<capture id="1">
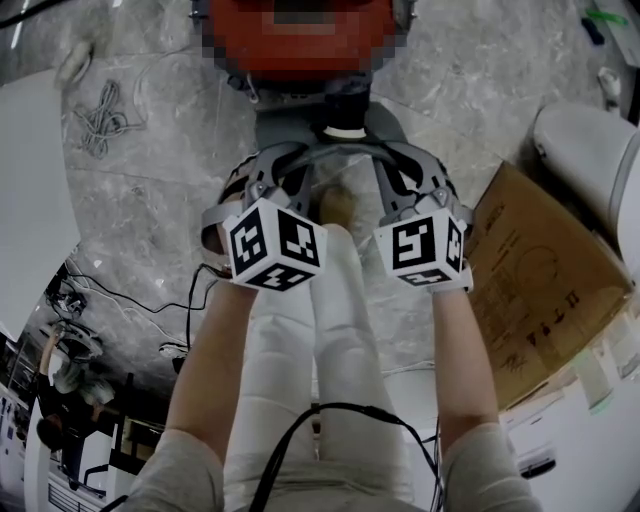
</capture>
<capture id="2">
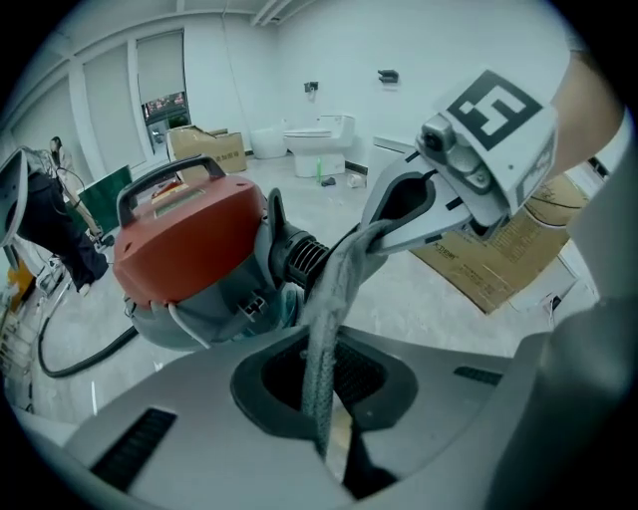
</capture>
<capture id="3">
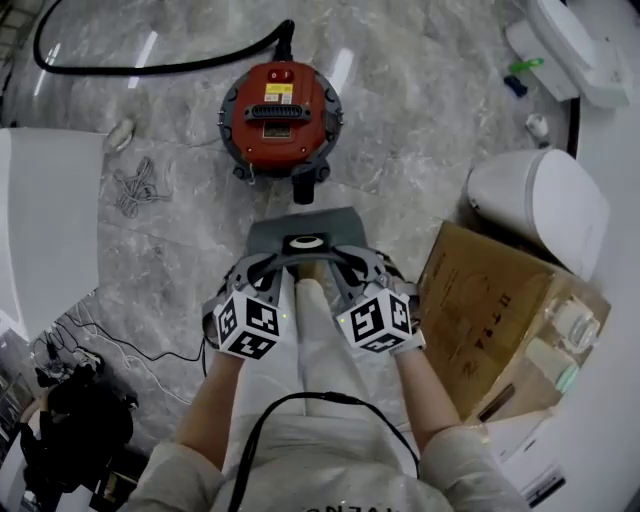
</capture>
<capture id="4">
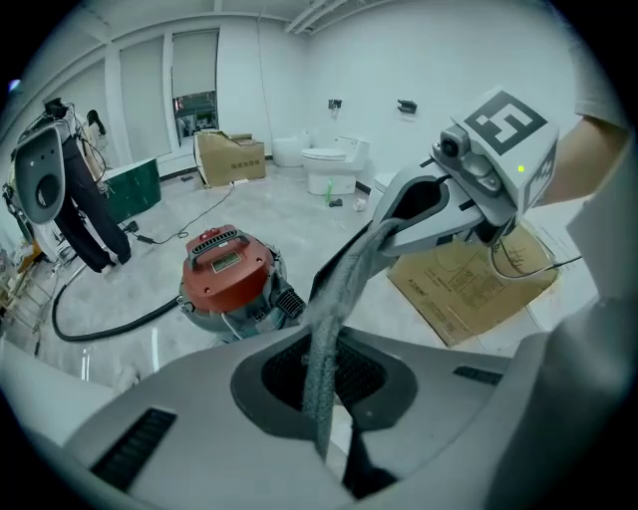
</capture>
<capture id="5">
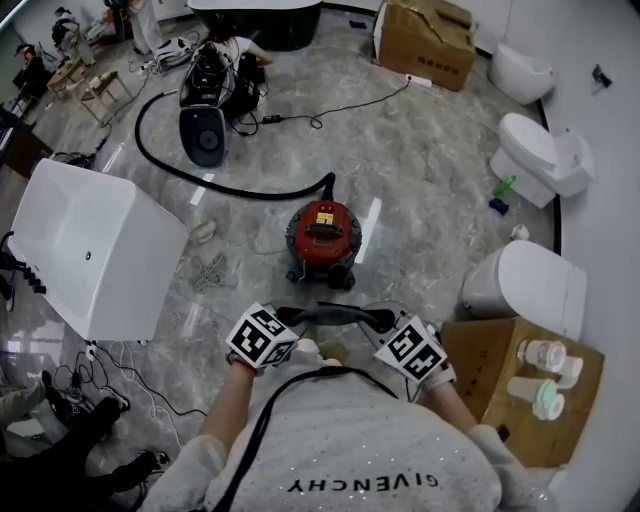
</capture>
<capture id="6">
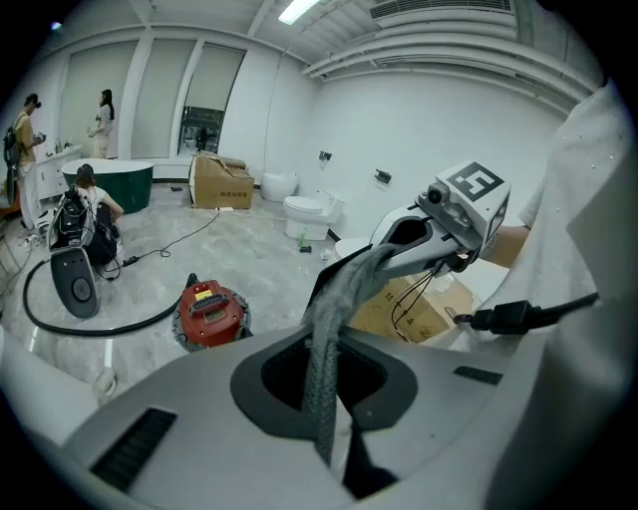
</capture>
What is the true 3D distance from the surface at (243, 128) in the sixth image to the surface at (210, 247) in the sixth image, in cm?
About 232.2 centimetres, straight-line.
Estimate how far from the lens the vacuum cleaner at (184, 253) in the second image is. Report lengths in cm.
It's 9.8 centimetres away.
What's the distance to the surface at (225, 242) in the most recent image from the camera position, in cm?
It's roughly 136.5 centimetres from the lens.
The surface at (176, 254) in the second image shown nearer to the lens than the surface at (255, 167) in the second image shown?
Yep
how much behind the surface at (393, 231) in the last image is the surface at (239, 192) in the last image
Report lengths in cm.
It's 167.2 centimetres deeper.
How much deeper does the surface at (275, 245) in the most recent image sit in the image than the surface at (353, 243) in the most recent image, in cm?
Something like 41.1 centimetres.
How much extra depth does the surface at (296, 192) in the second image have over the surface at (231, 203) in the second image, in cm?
The surface at (296, 192) in the second image is 103.5 centimetres farther back.
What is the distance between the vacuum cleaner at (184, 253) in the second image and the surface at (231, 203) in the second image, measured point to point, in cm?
Looks like 5.8 centimetres.
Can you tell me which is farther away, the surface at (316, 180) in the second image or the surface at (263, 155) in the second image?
It's the surface at (263, 155) in the second image.
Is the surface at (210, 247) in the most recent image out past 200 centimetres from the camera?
Nope
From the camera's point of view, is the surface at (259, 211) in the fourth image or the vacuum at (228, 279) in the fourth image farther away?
The surface at (259, 211) in the fourth image is farther.
